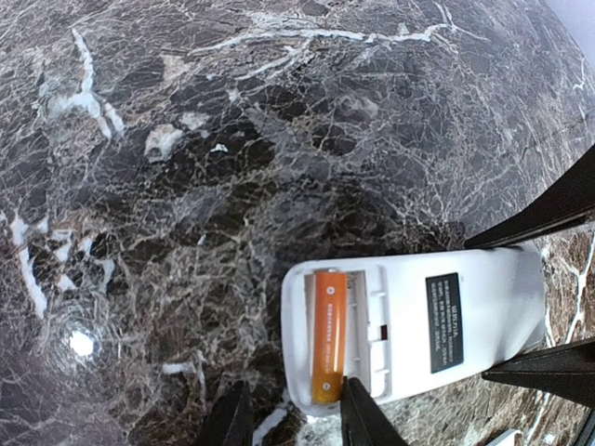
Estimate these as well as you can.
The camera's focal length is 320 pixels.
In camera coordinates, the surface at [132, 38] has a depth of 11.6 cm.
Measured from the camera, the surface at [480, 386] is 12.8 cm away.
The scene depth at the surface at [364, 305] is 10.5 cm.
The photo places the surface at [315, 243] at a depth of 12.0 cm.
Relative to the camera, the surface at [297, 157] sits at a depth of 12.5 cm.
For the surface at [329, 309] versus the surface at [308, 177], the deeper object is the surface at [308, 177].
